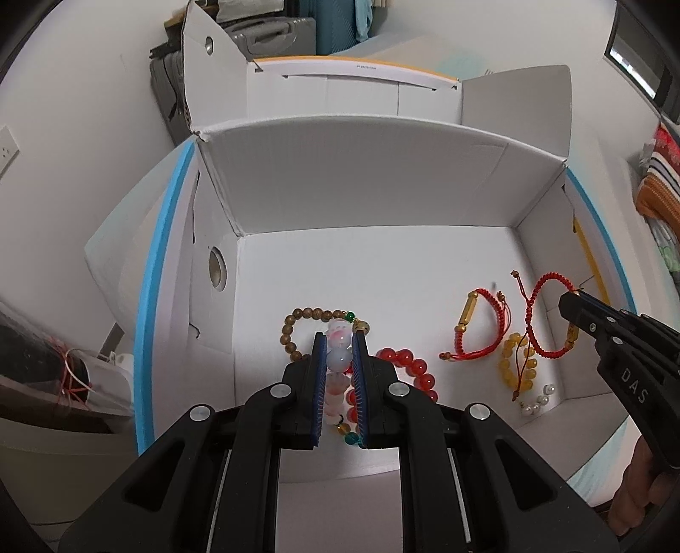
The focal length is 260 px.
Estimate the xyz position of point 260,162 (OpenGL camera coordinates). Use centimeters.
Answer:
(-5.5, 8.3, -16.7)

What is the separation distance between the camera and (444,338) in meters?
0.210

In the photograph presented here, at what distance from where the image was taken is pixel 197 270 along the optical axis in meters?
0.145

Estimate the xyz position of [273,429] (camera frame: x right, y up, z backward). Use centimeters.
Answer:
(-1.8, -4.0, -6.1)

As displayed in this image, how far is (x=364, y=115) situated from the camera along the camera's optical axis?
14.4 cm

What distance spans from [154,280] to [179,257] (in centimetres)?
2.7

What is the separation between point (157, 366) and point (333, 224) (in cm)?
19.5

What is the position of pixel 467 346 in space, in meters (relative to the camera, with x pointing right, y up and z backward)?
(0.116, -0.059, -0.208)

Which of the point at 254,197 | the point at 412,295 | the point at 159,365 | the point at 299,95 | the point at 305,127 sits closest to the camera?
the point at 159,365

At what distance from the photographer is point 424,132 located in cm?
15.8

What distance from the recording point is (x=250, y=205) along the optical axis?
20.5 cm

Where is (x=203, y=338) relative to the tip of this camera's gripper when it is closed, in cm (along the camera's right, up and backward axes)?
(-8.4, -0.2, -1.5)

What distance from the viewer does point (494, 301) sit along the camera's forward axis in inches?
8.76

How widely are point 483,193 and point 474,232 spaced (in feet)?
0.187

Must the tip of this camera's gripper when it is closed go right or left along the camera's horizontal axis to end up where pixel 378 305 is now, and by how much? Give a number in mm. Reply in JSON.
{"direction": "right", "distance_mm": 34}

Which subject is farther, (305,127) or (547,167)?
(547,167)

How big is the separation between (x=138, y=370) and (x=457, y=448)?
117mm

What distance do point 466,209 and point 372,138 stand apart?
0.441 ft

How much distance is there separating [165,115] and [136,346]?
2.498 feet

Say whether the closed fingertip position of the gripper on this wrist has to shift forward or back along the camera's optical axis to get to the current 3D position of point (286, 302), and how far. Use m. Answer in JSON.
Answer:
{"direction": "forward", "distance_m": 0.086}

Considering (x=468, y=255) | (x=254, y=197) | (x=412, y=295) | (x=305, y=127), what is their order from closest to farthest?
(x=305, y=127) < (x=254, y=197) < (x=412, y=295) < (x=468, y=255)

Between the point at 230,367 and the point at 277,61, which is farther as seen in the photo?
the point at 277,61

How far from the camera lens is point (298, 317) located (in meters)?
0.210

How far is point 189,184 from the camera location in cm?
12.8

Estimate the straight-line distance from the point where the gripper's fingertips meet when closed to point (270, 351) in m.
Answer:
0.089

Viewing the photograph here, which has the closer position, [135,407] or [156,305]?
[135,407]

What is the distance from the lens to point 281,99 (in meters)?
0.305
